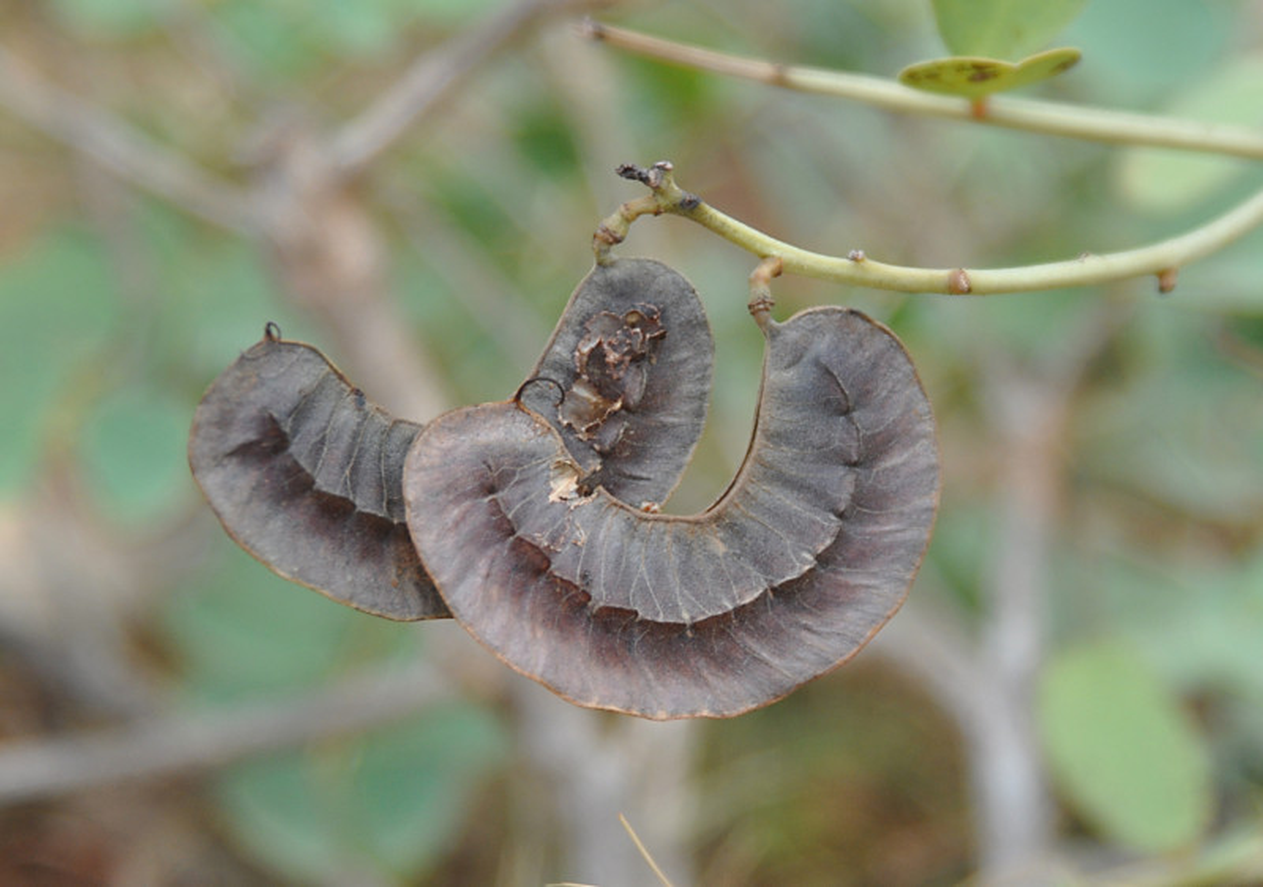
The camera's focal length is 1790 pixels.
Estimate depth: the out-of-focus leaf @ (365, 799). A rough figure will do. Write numbers in words. twenty centimetres
Estimate depth: the brown seed pod @ (708, 564). A rough figure will do. Write numbers in words. eleven centimetres
Estimate depth: pixel (114, 387). A rough figure will do. Write numbers in words. twenty centimetres
Estimate depth: pixel (307, 284). A rough figure will do. Write numbers in words. eighteen centimetres
Estimate depth: the small green leaf @ (1124, 748). A rough figure will do. Write numbers in words. seventeen centimetres
Estimate depth: pixel (693, 363). A rough figure will do. Write numbers in words. eleven centimetres
